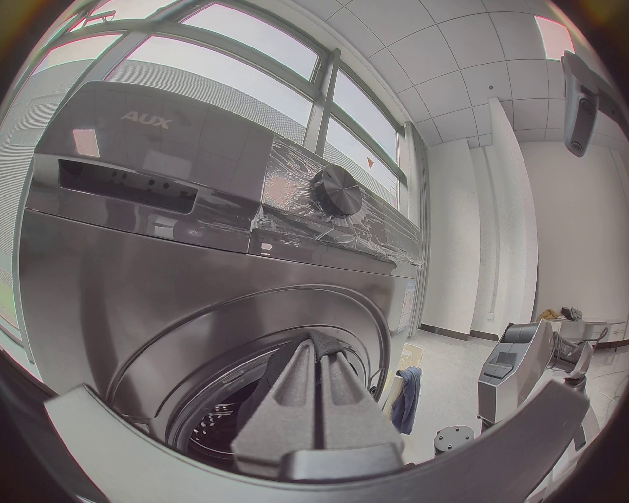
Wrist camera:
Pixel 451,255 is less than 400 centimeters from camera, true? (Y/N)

Y.

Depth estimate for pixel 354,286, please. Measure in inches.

The depth is 8.2 inches.

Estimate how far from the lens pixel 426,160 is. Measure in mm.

Depth: 2091 millimeters.

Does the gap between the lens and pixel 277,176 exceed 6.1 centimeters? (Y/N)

Y.

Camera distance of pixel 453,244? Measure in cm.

Estimated at 177.5 centimeters.

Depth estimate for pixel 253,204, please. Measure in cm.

The depth is 12.0 centimeters.

